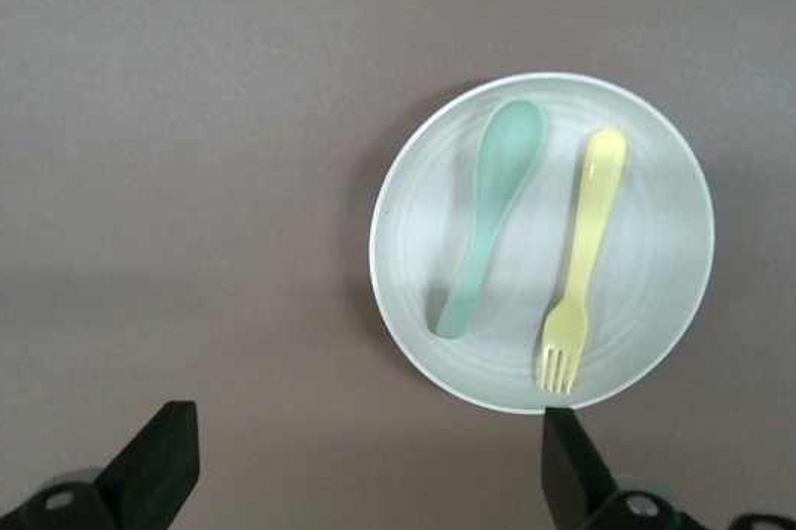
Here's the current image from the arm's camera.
How distant is the spoon located at column 512, row 139 from the gripper fingertips, in mm? A rough figure will do. Answer: About 209 mm
Please say whether the fork located at column 565, row 323 lies to the right of the robot's hand. Yes or no? Answer: Yes
For the fingertips to meet the round pale plate located at column 653, row 268, what sideways, vertical and forward/back shift is required, in mm? A rough figure will do. Answer: 162 mm to the right / 14 mm up / 199 mm forward
What's the remaining forward stroke to the fork located at column 565, row 323, in mm? A rough figure will do. Answer: About 195 mm
